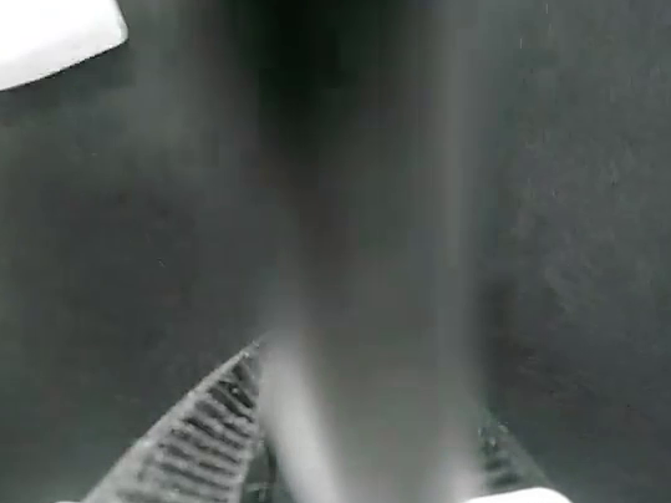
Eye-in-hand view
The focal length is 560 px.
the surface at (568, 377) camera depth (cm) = 18
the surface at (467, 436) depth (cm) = 9
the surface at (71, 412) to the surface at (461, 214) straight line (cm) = 14
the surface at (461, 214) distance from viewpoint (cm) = 19
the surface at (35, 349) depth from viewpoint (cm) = 19
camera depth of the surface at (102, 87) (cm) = 19
